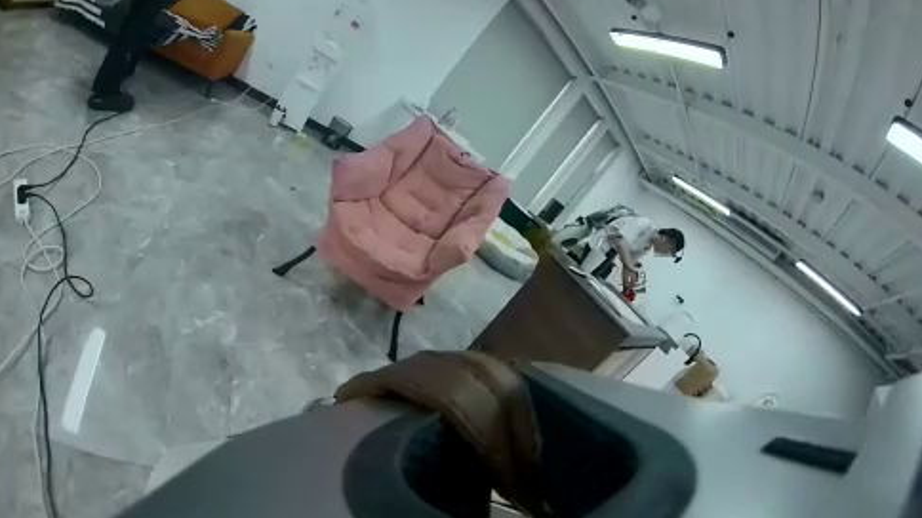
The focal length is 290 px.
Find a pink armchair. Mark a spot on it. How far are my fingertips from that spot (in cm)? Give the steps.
Where the fingertips would meet: pixel (521, 357), depth ~ 11.0 cm
Pink armchair: pixel (414, 210), depth ~ 134.2 cm
Ahead = object depth - fingertip depth = 134.2 - 11.0 = 123.2 cm
Right of the fingertips ~ -42.6 cm
Down from the fingertips ~ -12.5 cm
Distance = sqrt(ahead**2 + right**2 + down**2) = sqrt(123.2**2 + (-42.6)**2 + (-12.5)**2) = 131.0 cm
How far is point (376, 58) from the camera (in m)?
2.498
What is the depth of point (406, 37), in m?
2.527
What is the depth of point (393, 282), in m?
1.006
